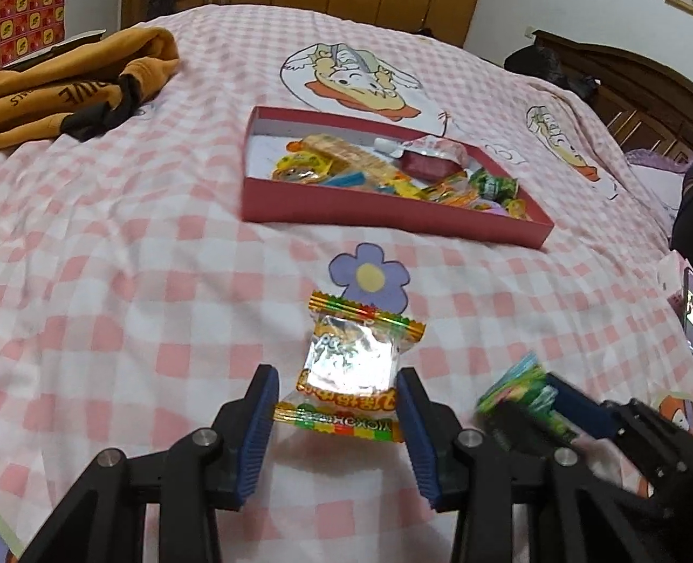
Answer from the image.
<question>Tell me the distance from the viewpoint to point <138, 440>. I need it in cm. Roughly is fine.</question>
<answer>about 10cm</answer>
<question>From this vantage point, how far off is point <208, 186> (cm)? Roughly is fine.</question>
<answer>about 21cm</answer>
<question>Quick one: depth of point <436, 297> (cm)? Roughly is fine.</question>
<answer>about 20cm</answer>
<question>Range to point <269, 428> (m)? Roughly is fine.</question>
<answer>about 0.10m</answer>
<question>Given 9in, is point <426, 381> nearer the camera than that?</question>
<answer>yes</answer>
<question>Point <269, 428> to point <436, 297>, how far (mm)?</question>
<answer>about 136mm</answer>
